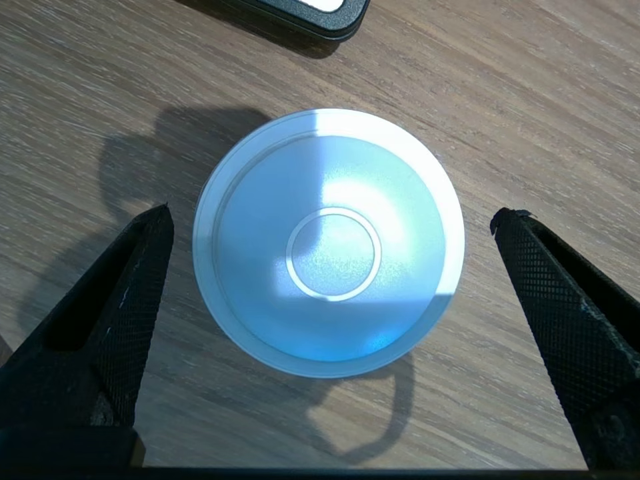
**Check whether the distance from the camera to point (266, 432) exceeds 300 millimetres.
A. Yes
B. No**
B

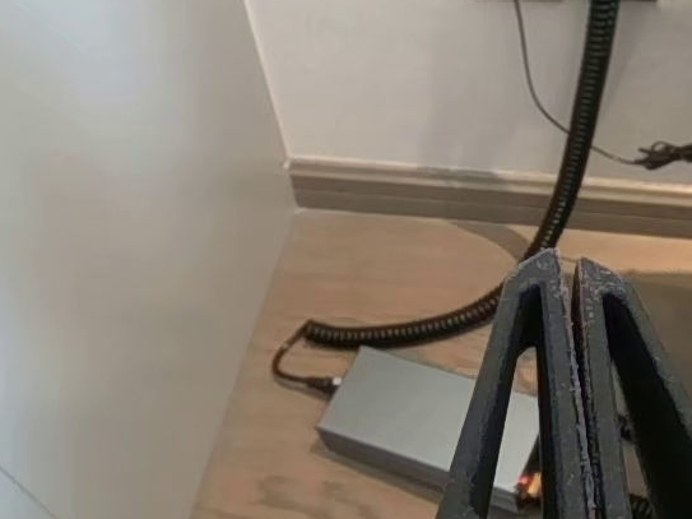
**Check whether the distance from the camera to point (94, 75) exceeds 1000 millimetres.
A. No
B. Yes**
A

